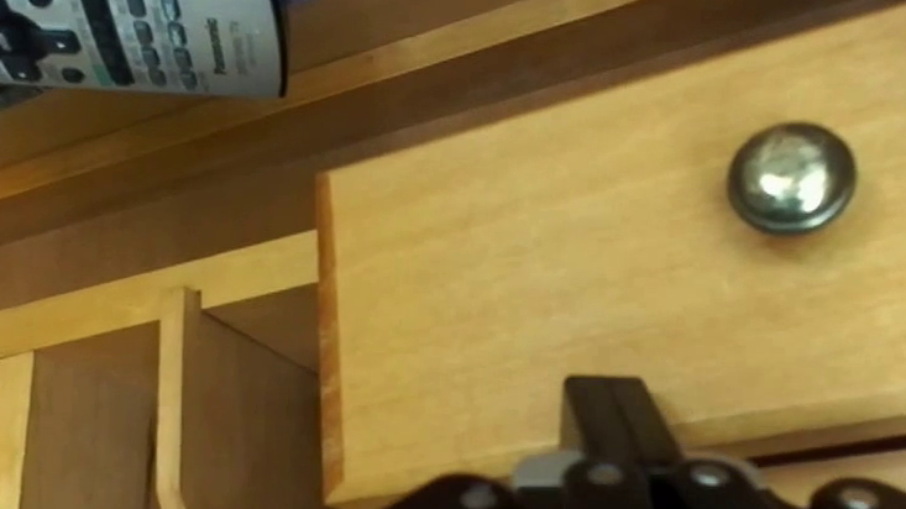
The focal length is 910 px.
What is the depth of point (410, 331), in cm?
19.5
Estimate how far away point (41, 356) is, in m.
0.302
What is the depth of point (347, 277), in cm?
20.6
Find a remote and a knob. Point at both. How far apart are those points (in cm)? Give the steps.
Remote: at (97, 6), depth ≈ 24.1 cm
Knob: at (794, 167), depth ≈ 16.6 cm
Difference in the image plane ≈ 16.6 cm
Depth difference = 24.1 - 16.6 = 7.5 cm
Distance = √(difference in the image plane² + depth difference²) = √(16.6² + 7.5²) = 18.2 cm
